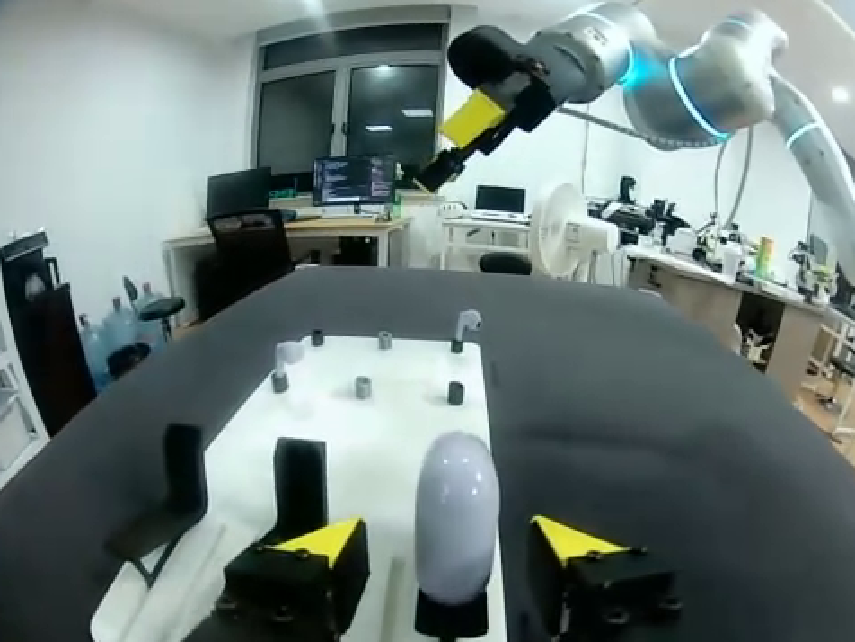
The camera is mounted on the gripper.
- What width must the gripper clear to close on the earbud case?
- 2.2cm
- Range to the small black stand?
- 9.1cm
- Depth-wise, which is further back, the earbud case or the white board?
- the white board
